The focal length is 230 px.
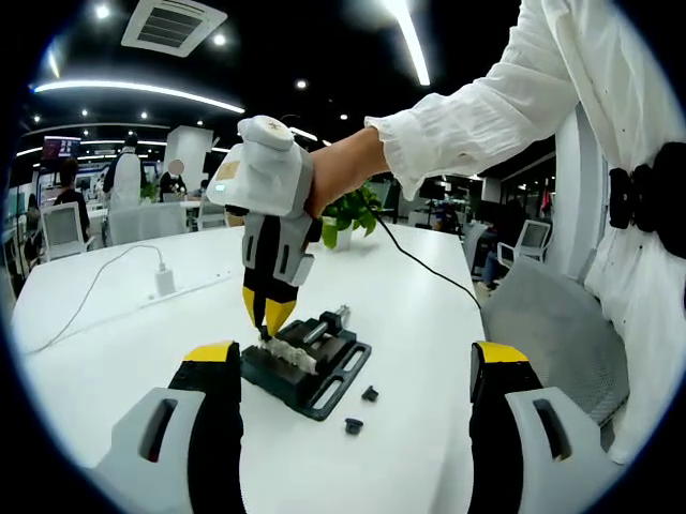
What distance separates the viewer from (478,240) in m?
2.505

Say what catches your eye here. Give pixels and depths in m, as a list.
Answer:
- vise (323, 376): 0.234 m
- potted plant (348, 213): 0.813 m

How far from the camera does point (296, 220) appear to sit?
194 mm

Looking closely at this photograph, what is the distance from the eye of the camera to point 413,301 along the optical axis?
503mm

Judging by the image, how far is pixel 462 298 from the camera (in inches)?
20.97

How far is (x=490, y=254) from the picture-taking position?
2342 mm

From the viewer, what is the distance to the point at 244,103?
11.592 feet

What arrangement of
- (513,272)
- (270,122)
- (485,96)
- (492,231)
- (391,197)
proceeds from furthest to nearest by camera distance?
(492,231) → (391,197) → (513,272) → (485,96) → (270,122)

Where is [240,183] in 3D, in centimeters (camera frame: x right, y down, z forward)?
(-7.8, -4.7, 14.2)

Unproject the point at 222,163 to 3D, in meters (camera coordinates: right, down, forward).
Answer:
(-0.105, -0.071, 0.154)

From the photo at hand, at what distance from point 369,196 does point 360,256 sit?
0.752 ft

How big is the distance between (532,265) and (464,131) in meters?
0.348

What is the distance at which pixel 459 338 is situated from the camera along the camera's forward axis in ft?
1.151

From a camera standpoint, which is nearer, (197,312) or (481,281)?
(197,312)

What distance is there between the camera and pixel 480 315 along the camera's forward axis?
44.2cm

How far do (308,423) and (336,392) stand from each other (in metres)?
0.054

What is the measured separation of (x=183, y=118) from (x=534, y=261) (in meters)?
6.382

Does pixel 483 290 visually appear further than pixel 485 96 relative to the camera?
Yes
